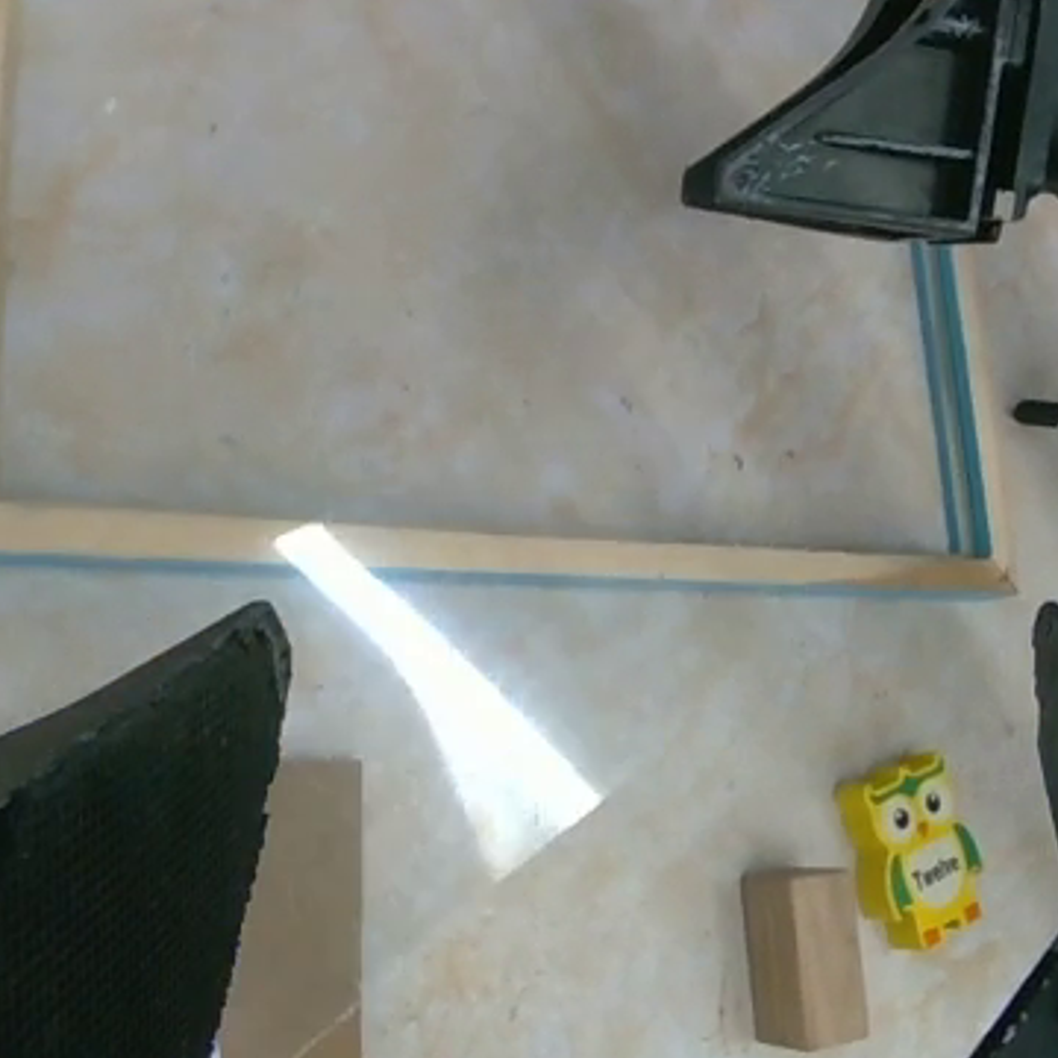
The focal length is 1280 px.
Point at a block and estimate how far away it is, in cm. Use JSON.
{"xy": [800, 900], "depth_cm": 45.9}
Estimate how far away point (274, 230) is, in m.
0.440
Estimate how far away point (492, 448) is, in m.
0.467
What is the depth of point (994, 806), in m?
0.563
